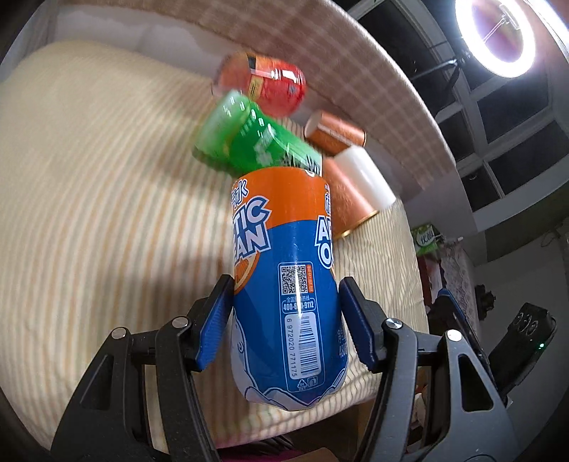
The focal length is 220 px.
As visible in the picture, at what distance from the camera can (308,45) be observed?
0.224 meters

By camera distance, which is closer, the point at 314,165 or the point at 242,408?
the point at 242,408

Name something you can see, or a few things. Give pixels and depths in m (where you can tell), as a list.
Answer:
- green cup [248, 139]: 0.168 m
- blue-and-orange cup [284, 284]: 0.096 m
- striped bed [88, 213]

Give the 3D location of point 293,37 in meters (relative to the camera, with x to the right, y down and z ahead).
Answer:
(0.011, -0.253, 0.213)

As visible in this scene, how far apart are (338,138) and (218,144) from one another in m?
0.203

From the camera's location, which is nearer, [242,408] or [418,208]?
[242,408]

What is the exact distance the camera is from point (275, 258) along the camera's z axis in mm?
100

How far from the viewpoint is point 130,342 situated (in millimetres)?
61

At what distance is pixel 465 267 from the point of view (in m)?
0.866

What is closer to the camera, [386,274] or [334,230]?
[334,230]

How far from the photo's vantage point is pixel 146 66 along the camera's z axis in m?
0.183

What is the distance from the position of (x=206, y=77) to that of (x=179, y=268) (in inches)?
10.47

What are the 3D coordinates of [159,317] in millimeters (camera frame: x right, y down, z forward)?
(-85, 62, 120)

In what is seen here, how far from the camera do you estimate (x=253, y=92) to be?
198mm

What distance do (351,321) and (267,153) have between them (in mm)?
145

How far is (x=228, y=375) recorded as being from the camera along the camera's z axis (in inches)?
5.18

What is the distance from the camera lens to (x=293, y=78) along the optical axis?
22.0cm

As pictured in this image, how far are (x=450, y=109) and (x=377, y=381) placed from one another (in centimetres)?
154.4
